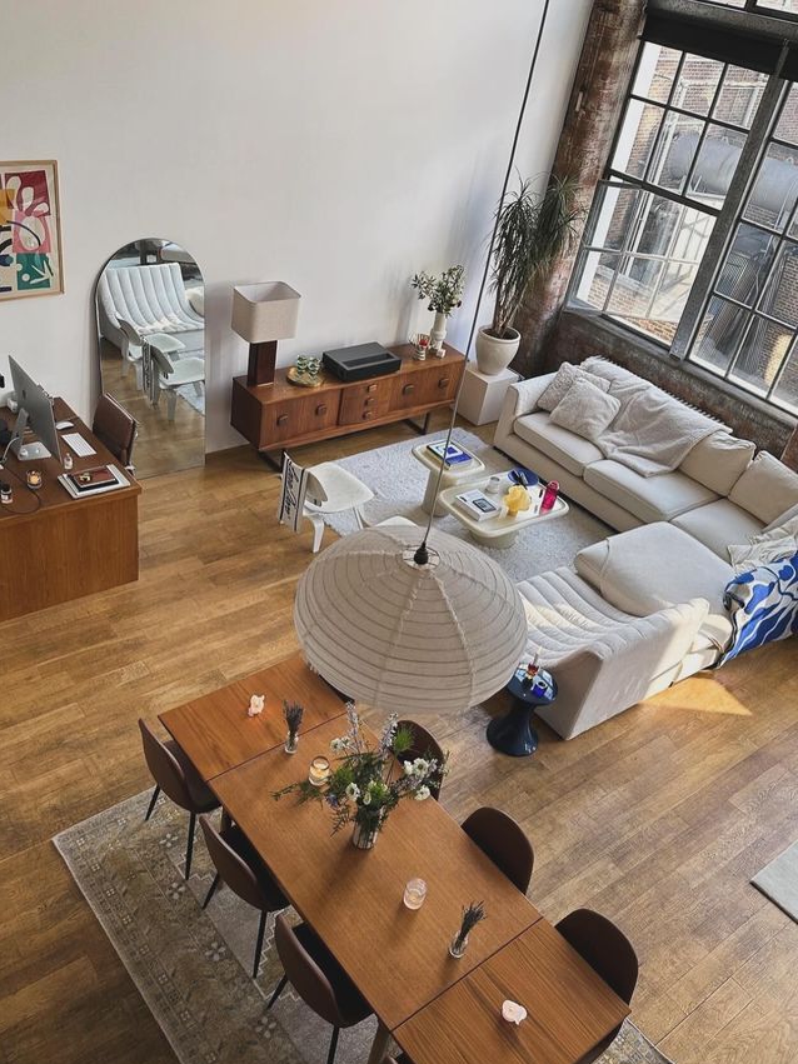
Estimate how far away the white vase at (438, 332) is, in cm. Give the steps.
Endpoints: (442, 313), (435, 351)
Physical span ≈ 32.4 cm
Span in the image = √((442 − 435)² + (351 − 313)²) = 39 px
Focal length ≈ 910 px
Depth = focal length × physical span / span in the image = 910 × 32.4 / 39 = 756.0 cm
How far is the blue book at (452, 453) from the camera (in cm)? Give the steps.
Endpoints: (426, 446), (473, 460)
Physical span ≈ 35.9 cm
Span in the image = √((473 − 426)² + (460 − 446)²) = 49 px
Depth = focal length × physical span / span in the image = 910 × 35.9 / 49 = 666.7 cm
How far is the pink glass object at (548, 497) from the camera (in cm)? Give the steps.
Endpoints: (553, 481), (545, 514)
Physical span ≈ 23.6 cm
Span in the image = √((553 − 545)² + (514 − 481)²) = 34 px
Depth = focal length × physical span / span in the image = 910 × 23.6 / 34 = 631.6 cm
